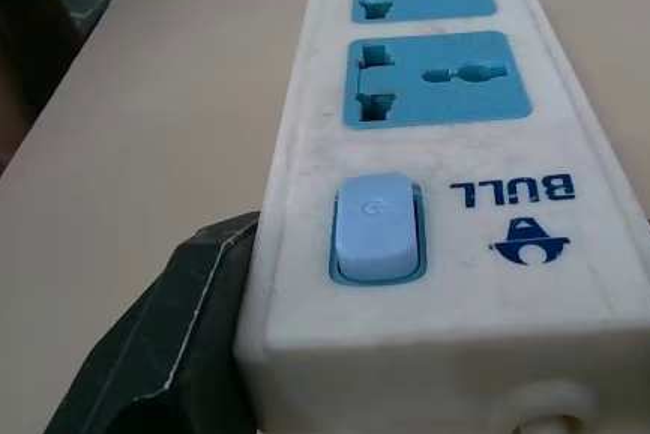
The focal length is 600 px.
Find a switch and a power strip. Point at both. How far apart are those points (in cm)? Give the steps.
Switch: pixel (374, 236), depth: about 7.6 cm
Power strip: pixel (461, 278), depth: about 7.4 cm
Offset across the image: about 1.2 cm
Depth offset = 7.6 - 7.4 = 0.2 cm
Straight-line distance = sqrt(offset across the image^2 + depth offset^2) = sqrt(1.2^2 + 0.2^2) = 1.2 cm
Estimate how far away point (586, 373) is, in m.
0.071
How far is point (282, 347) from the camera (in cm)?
6.8
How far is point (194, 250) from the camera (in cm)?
7.7
